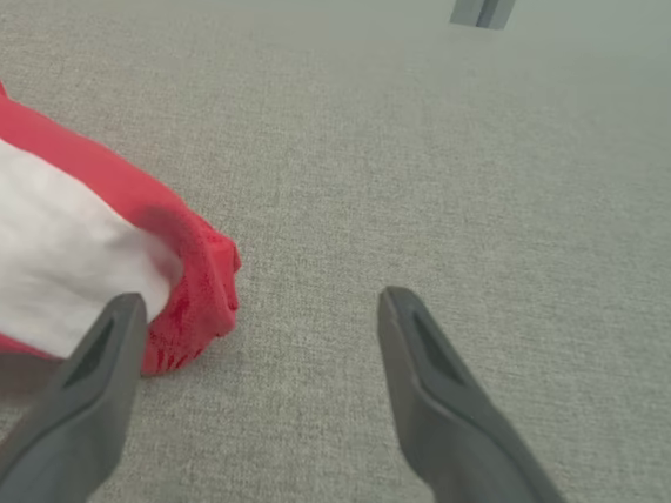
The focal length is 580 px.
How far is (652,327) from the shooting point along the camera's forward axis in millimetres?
223

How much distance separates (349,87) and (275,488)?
7.93 inches

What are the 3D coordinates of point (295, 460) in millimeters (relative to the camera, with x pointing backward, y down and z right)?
(-161, 56, -11)

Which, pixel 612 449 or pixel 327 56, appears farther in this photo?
pixel 327 56

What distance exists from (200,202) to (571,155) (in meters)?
0.181

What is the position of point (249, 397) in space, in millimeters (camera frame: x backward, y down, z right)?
(-168, 42, -25)

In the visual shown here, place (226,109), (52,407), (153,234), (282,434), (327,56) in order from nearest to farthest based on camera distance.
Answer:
(52,407) → (153,234) → (282,434) → (226,109) → (327,56)

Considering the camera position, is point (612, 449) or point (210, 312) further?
point (612, 449)

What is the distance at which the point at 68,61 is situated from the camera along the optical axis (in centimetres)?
25.9

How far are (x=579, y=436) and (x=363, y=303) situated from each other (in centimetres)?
7.3

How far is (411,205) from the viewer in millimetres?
239

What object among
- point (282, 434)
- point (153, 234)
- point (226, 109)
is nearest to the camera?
point (153, 234)

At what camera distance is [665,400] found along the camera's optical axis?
0.202m

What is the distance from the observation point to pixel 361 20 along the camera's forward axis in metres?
0.359

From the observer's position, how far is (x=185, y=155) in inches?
9.01

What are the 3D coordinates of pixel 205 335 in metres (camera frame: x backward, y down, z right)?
(-0.154, 0.023, -0.035)

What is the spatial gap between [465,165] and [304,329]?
0.398 ft

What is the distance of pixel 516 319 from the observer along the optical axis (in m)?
0.211

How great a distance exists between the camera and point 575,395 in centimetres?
19.6

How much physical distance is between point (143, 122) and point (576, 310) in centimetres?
18.2

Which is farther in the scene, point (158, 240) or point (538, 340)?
point (538, 340)

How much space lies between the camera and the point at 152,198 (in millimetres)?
121

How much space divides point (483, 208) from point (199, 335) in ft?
0.457
